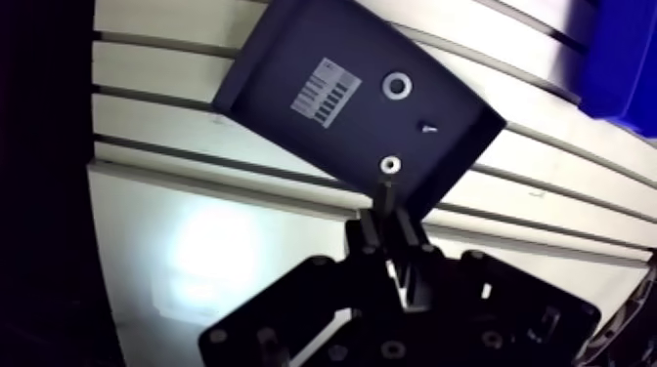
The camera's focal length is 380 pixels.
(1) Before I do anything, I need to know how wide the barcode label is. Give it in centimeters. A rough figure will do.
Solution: 4 cm
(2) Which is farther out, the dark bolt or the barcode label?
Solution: The barcode label
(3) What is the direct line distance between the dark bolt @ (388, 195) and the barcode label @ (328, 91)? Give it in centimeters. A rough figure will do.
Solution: 15 cm
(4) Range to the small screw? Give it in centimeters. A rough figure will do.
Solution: 31 cm
